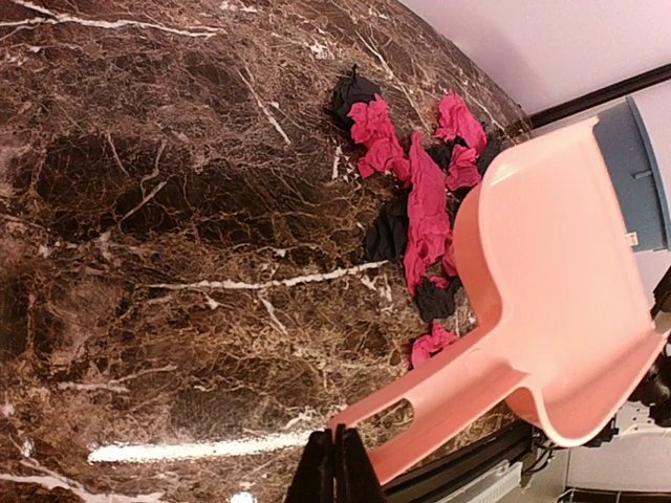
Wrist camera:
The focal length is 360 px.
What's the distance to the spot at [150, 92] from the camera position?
24.0 cm

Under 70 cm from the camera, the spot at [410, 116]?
yes

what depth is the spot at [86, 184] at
20.4 cm

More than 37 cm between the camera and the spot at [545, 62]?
yes

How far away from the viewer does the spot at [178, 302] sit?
23.2 cm

